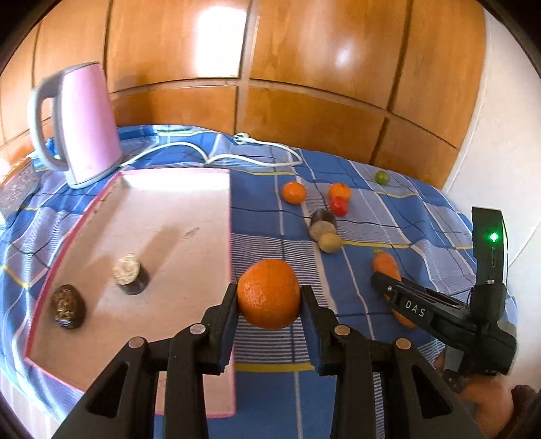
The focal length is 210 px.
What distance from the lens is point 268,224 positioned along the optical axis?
26.8cm

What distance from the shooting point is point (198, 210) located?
261 mm

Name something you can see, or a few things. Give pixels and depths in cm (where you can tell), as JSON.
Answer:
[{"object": "red tomato", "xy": [339, 205], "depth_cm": 30.0}, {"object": "pink tray", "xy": [230, 216]}, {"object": "pink kettle", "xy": [84, 124]}, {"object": "kiwi-like fruit", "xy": [330, 242], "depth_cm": 23.5}]

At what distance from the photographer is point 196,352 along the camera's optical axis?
0.066 meters

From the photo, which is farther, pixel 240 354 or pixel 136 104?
pixel 136 104

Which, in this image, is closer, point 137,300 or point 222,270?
point 137,300

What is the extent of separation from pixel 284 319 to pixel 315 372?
3.14 inches

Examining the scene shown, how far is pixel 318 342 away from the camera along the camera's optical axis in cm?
7.4

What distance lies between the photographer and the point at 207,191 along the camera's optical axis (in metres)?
0.292

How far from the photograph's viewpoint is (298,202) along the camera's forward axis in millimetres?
304

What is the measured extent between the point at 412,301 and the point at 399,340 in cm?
7.7

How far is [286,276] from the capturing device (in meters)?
0.108

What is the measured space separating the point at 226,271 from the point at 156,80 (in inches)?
19.41

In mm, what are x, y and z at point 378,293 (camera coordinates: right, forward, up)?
(124, 205, -66)

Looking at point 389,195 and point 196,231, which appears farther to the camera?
point 389,195

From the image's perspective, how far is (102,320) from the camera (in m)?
0.130

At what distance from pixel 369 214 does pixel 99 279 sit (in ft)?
1.285

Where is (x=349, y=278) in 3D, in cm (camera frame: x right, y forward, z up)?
(9.1, 21.8, -4.8)
